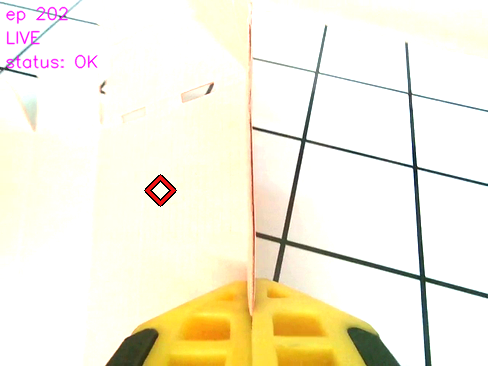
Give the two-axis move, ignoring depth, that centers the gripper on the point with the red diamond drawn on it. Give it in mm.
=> 40 mm to the left, 9 mm up.
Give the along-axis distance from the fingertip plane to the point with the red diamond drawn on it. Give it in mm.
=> Around 54 mm.
